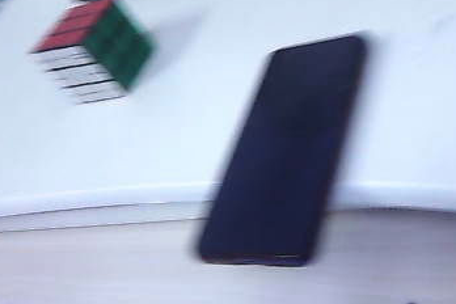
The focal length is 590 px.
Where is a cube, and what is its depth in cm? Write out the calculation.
Position in the image: (96, 49)
Edge pixels: (63, 16), (129, 89)
Apparent size = √((129 - 63)² + (89 - 16)²) = 98 px
Real size ≈ 7.9 cm
Distance from the camera = focal length × real size / apparent size = 590 × 7.9 / 98 = 47.6 cm
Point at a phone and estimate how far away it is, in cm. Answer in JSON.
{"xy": [285, 148], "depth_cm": 32.0}
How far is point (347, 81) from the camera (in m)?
0.336
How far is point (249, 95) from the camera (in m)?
0.399
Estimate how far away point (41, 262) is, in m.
0.461
